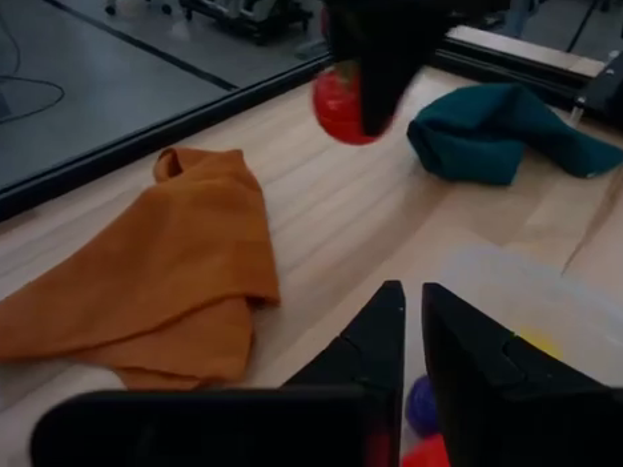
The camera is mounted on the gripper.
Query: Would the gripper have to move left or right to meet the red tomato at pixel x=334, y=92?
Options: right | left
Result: left
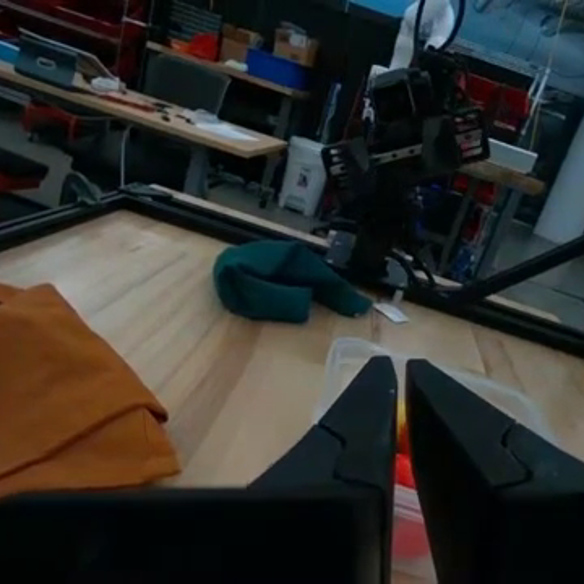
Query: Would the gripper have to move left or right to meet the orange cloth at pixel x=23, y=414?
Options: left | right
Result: left
